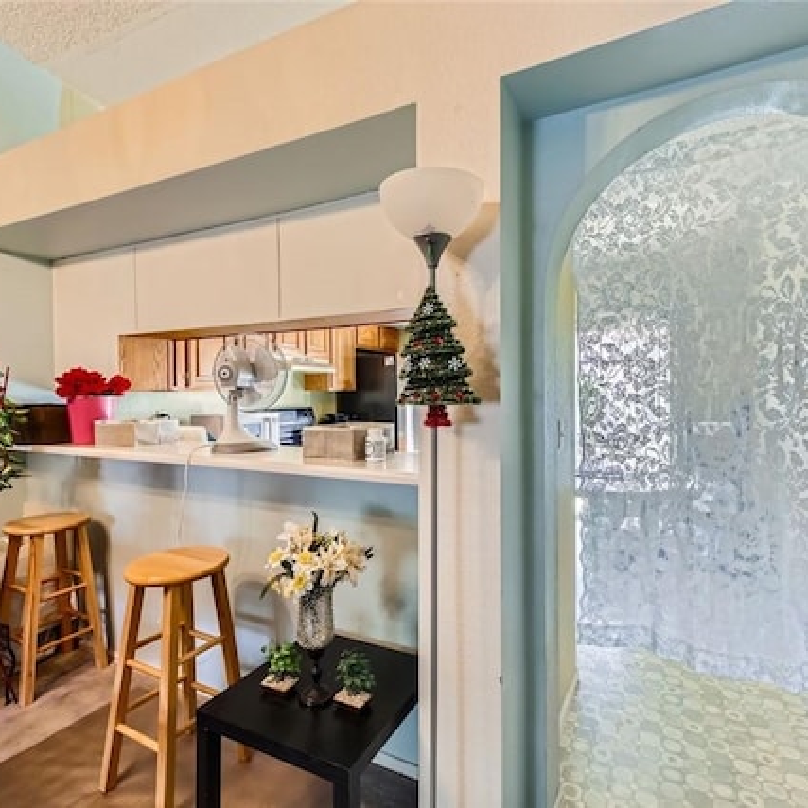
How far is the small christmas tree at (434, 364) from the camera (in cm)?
107.3
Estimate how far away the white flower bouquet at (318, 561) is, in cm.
134.6
